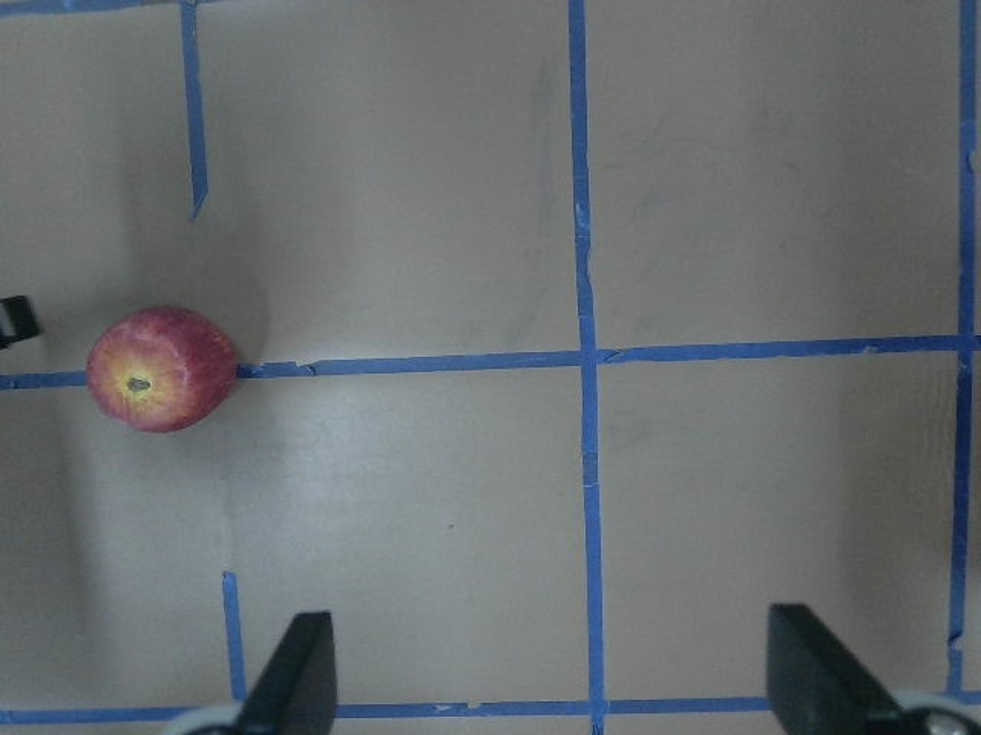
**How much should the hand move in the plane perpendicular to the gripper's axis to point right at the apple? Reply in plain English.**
20.5 centimetres left and 3.0 centimetres up to line up with the apple.

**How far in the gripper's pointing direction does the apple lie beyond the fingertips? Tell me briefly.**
About 25.6 centimetres.

